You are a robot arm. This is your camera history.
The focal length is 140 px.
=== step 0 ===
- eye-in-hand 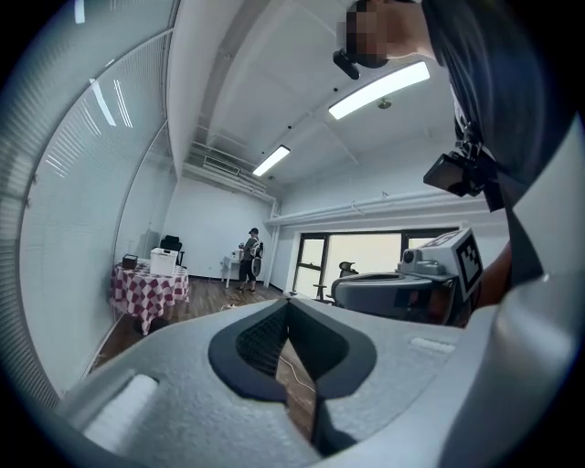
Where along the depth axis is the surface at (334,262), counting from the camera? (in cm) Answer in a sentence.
By my estimate, the surface at (334,262) is 311 centimeters from the camera.
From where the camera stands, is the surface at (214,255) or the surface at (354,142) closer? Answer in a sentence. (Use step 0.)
Out of the surface at (214,255) and the surface at (354,142), closest to the camera is the surface at (354,142).
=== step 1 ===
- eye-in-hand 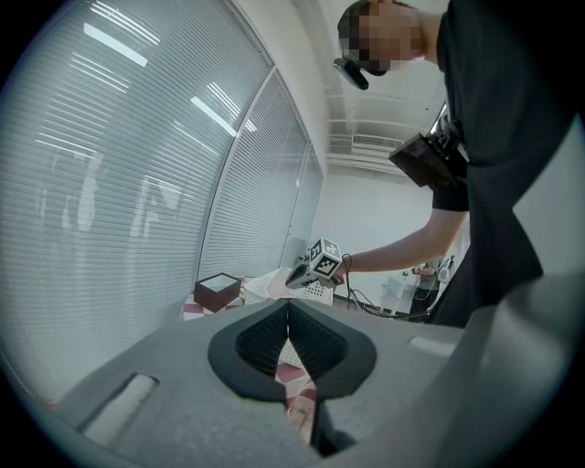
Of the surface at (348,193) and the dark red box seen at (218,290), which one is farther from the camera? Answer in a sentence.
Of the dark red box seen at (218,290) and the surface at (348,193), the one farther from the camera is the surface at (348,193).
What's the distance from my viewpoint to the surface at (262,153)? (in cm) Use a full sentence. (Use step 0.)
The distance from the camera to the surface at (262,153) comes out to 311 centimeters.
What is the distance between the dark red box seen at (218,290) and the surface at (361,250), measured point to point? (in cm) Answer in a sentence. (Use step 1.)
In the real scene, the dark red box seen at (218,290) and the surface at (361,250) are separated by 262 centimeters, point to point.
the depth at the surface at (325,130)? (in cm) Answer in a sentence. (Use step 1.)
Looking through the camera, the surface at (325,130) is about 206 centimeters away.
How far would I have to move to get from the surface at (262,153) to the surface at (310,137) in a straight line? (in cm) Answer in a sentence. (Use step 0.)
The vector from the surface at (262,153) to the surface at (310,137) has a length of 133 centimeters.
